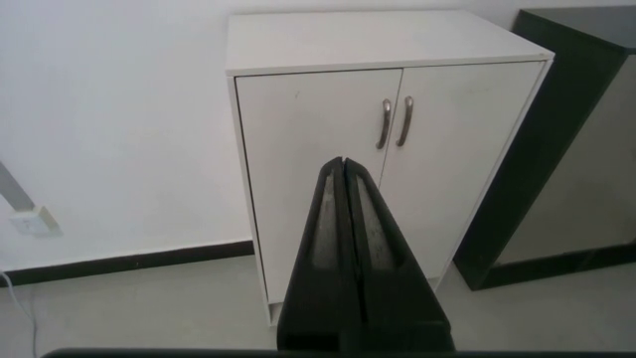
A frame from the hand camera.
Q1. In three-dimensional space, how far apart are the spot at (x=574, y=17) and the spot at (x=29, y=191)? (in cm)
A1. The spot at (x=574, y=17) and the spot at (x=29, y=191) sit about 127.8 cm from each other.

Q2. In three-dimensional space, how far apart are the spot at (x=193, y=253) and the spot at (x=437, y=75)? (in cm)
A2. The spot at (x=193, y=253) and the spot at (x=437, y=75) sit about 86.4 cm from each other.

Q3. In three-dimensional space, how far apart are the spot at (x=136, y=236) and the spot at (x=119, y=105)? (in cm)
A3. The spot at (x=136, y=236) and the spot at (x=119, y=105) sit about 41.6 cm from each other.

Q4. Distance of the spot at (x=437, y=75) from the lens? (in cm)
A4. In camera coordinates, the spot at (x=437, y=75) has a depth of 48.0 cm.

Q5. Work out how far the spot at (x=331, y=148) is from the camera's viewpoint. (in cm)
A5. The spot at (x=331, y=148) lies at roughly 52.2 cm from the camera.

